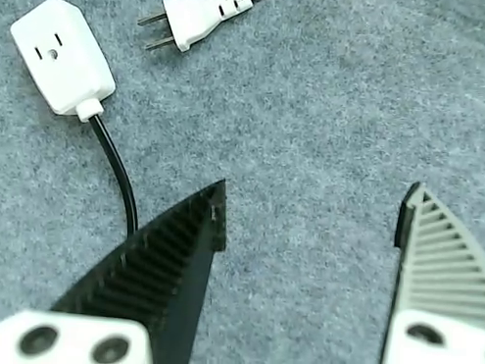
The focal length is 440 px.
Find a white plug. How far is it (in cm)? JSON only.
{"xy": [56, 42], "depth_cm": 19.3}
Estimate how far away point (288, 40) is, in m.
0.191
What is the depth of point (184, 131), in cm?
19.9
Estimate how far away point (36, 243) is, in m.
0.213
